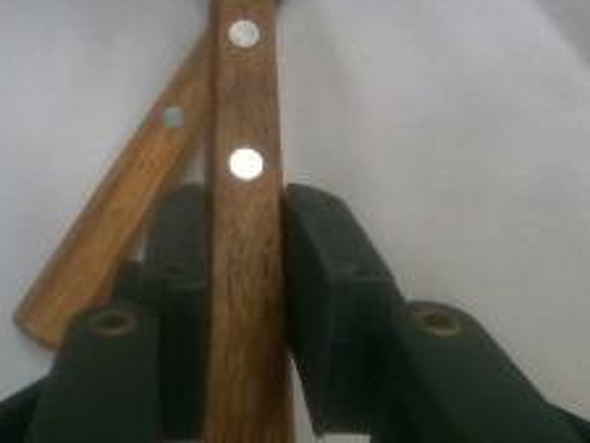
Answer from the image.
Which is the more distant of the point at (x=95, y=365) and the point at (x=381, y=1)?

point at (x=381, y=1)

Please report how much more distance separates the camera from the point at (x=14, y=287) than from the point at (x=218, y=30). Use centimetres.

2.8

Distance, the point at (x=9, y=279) to the point at (x=381, y=1)? Use centimetres.

12.6

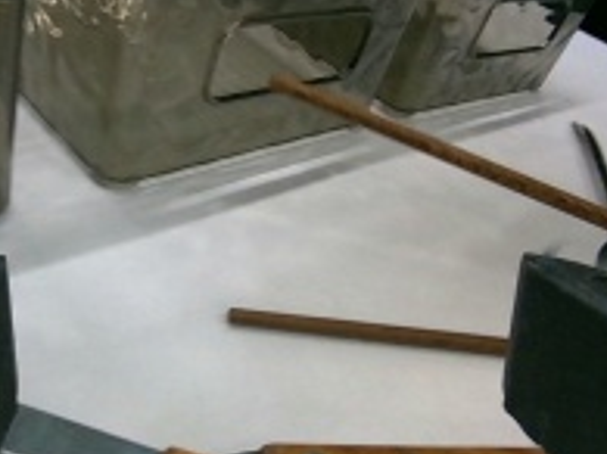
Which is the more distant of the point at (x=340, y=328) and the point at (x=384, y=203)?

point at (x=384, y=203)

Please report how much more distance separates the camera from the point at (x=530, y=26) than from the point at (x=421, y=213). Use centimetres.

9.2

Distance, the point at (x=583, y=296) to the point at (x=384, y=203)? Use centimetres.

20.0

